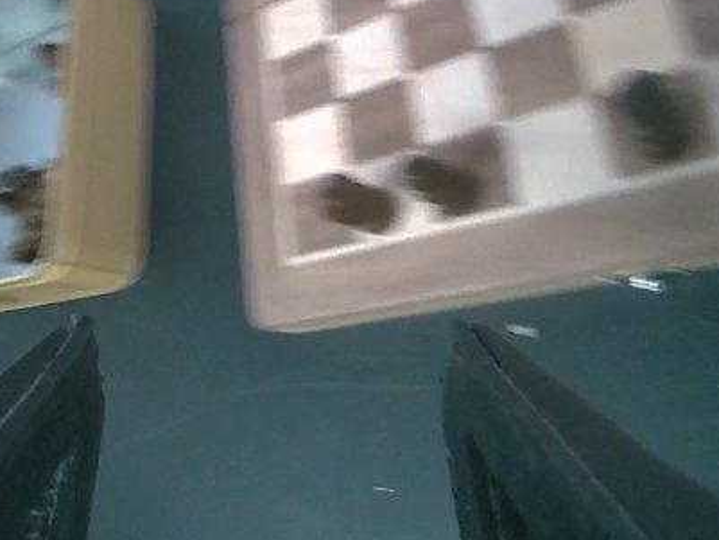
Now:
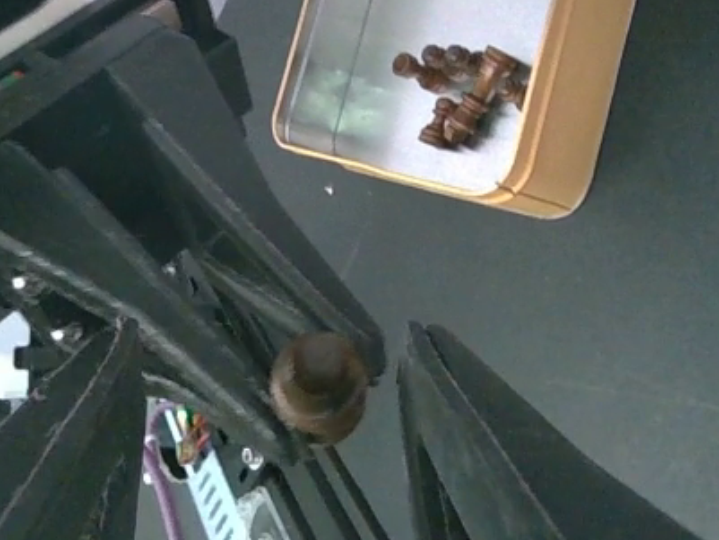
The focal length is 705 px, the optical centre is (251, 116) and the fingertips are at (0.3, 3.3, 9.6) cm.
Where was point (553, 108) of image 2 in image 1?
[87, 185]
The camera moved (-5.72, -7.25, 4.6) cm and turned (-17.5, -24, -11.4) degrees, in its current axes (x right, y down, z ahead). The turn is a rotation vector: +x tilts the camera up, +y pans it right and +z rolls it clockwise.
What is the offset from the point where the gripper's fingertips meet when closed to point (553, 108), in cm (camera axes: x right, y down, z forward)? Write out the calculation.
In image 1: (87, 185)
Lens distortion: small
Without the rotation = (87, 185) rotated by (17.5, 24, 11.4) degrees = (399, -38)
Shift in x = 399 - 553 = -154 px
Pixels from centre = 399 - 251 = 148 px
Depth = (focal length × move right - pixels from centre × move ahead) / shift = (705 × (-5.72) - 148 × 4.6) / (-154) = (-4032.6 - 680.8) / (-154) = -4713.4 / (-154) = 30.6 cm
Right of the camera = (x - centre x) × depth / focal length = (553 - 251) × 30.6 / 705 = 13.1 cm
Down from the camera = (y - centre y) × depth / focal length = (108 - 116) × 30.6 / 705 = -0.3 cm
Offset = (right, down, depth) - fingertips = (13.1, -0.3, 30.6) - (0.3, 3.3, 9.6) = (12.8, -3.6, 21.0) cm
Between the fingers? no
